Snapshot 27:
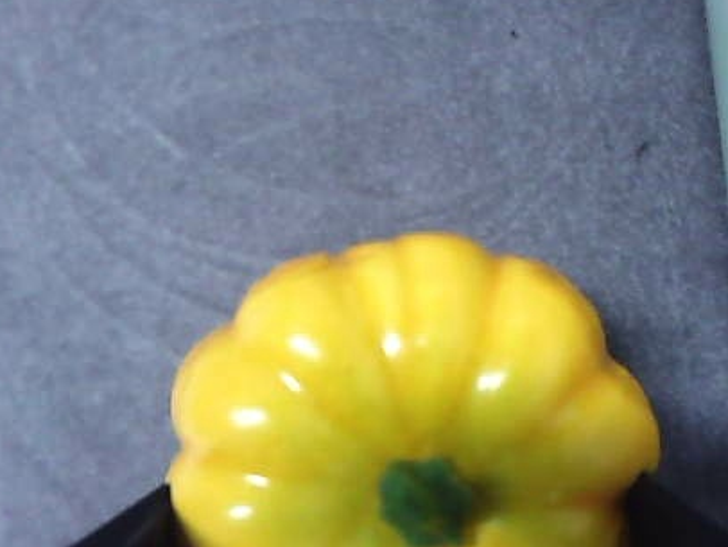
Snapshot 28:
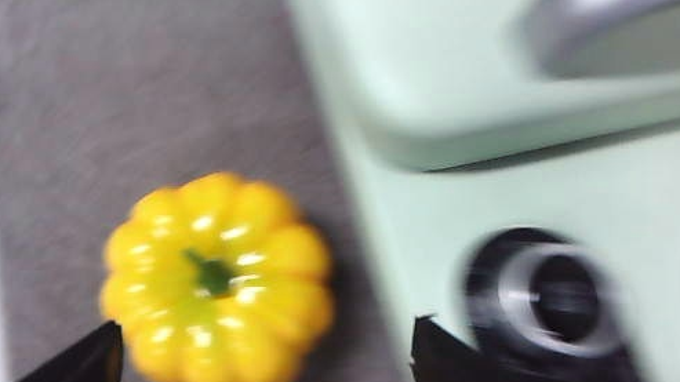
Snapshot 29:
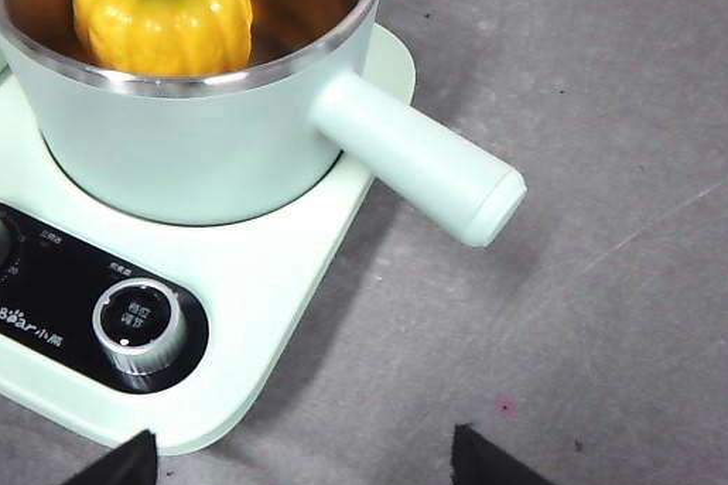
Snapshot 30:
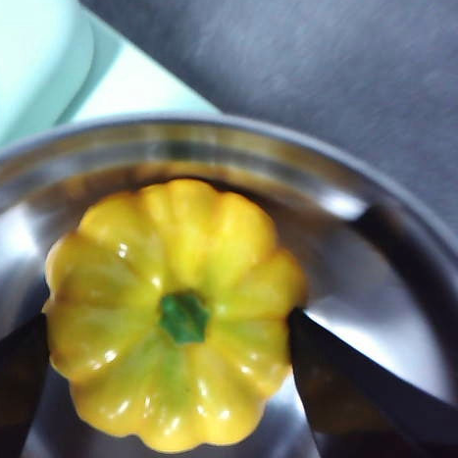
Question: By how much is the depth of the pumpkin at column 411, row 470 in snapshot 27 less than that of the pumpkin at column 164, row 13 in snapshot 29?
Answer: 0.166m

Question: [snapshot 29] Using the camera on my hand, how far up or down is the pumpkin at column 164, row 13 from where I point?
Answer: 0.086m up

